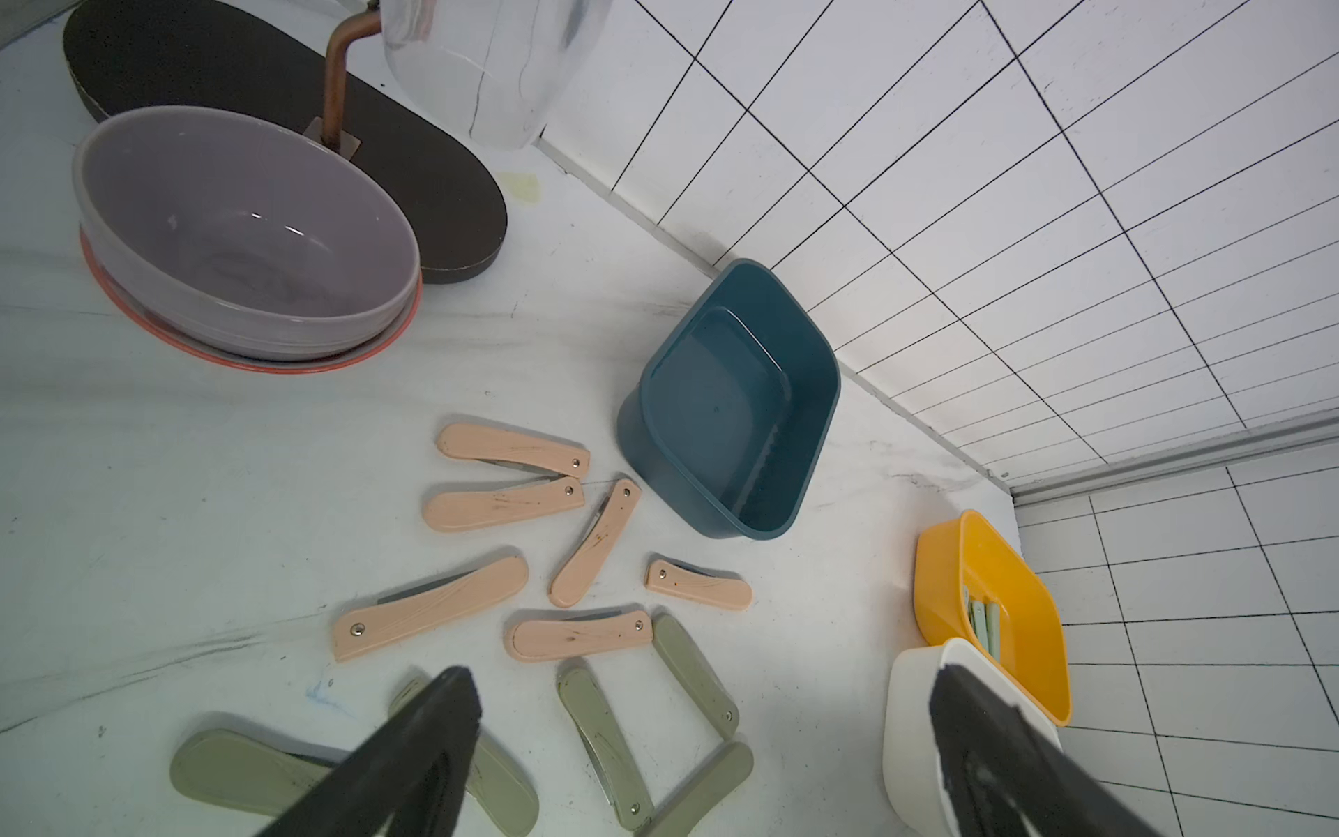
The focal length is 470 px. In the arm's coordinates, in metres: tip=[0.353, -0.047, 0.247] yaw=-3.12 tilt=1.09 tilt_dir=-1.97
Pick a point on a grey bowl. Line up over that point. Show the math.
Grey bowl: pixel (239, 228)
Going straight down, the gripper lands at: (434, 680)
Gap right in the image ≈ -0.141 m
Gap up in the image ≈ 0.187 m
Image right, in the arm's axes = (cos(yaw), sin(yaw)) = (cos(-3.12), sin(-3.12)) = (-1.000, -0.022)
Image up, in the arm's axes = (-sin(yaw), cos(yaw)) = (0.022, -1.000)
Move = gap right × image right + gap up × image up = -0.141 × (-1.000, -0.022) + 0.187 × (0.022, -1.000) = (0.145, -0.184) m
New position = tip + move = (0.353, -0.047) + (0.145, -0.184) = (0.498, -0.231) m
Distance to move = √(0.145² + (-0.184)²) = 0.234 m
Lined up before the move (within 0.02 m)? 0.234 ≥ 0.02, so no
